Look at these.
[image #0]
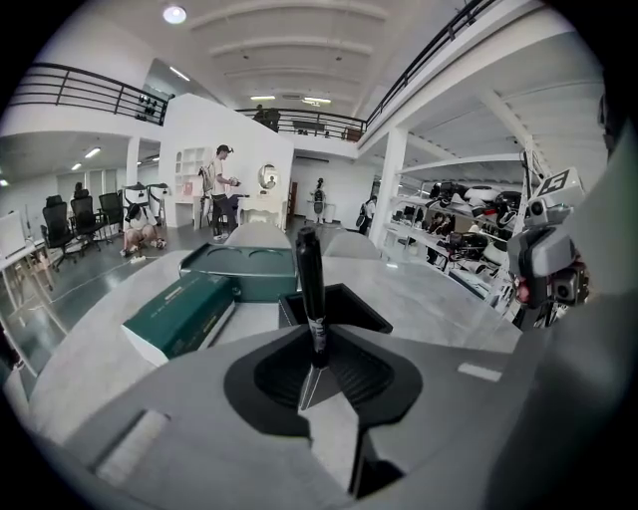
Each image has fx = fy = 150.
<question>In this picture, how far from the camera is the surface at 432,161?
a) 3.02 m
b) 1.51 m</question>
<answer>a)</answer>
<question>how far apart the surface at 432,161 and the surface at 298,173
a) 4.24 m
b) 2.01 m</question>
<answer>a)</answer>
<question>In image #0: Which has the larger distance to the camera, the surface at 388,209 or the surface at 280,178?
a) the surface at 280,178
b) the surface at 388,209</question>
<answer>a)</answer>
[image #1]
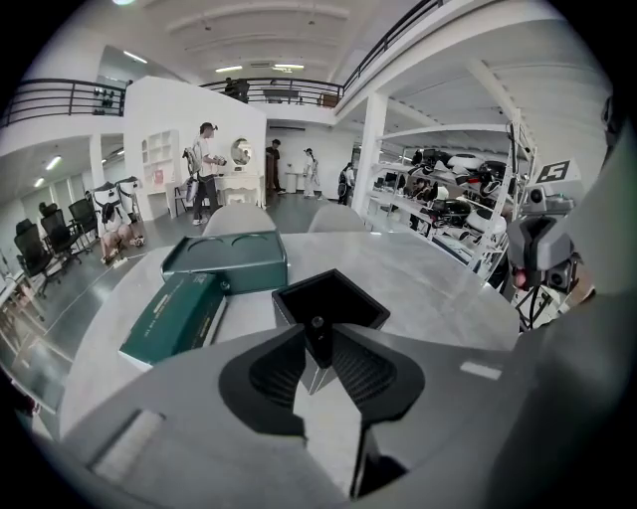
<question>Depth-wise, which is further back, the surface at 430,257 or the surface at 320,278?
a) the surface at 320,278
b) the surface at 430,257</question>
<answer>b)</answer>
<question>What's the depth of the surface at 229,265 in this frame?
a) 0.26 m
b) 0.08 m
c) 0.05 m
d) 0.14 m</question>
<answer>a)</answer>
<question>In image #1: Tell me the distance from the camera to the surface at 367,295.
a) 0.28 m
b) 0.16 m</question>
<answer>b)</answer>
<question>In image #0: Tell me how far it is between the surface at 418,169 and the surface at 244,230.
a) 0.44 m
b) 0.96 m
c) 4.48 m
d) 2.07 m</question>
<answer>d)</answer>
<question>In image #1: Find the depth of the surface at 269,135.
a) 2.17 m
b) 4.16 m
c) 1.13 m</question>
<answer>b)</answer>
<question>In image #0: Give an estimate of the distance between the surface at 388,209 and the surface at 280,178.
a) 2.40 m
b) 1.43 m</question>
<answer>a)</answer>
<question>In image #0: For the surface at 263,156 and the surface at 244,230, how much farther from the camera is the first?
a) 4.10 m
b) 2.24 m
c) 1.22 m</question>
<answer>b)</answer>
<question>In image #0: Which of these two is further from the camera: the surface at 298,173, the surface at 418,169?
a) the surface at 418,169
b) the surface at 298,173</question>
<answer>b)</answer>
